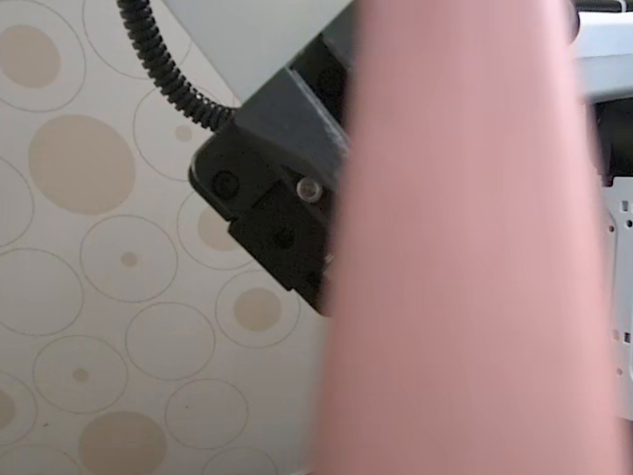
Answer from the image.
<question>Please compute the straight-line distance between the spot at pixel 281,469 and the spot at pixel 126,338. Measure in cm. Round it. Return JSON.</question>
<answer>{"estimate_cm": 27}</answer>
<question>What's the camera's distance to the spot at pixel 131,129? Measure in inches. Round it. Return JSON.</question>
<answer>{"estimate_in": 28}</answer>
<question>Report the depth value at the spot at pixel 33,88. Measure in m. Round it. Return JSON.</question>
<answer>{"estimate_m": 0.69}</answer>
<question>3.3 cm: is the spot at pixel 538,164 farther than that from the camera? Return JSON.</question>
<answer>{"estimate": true}</answer>
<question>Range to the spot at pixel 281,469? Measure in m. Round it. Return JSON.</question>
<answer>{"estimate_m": 0.86}</answer>
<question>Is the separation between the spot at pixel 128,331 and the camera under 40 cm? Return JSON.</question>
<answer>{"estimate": false}</answer>
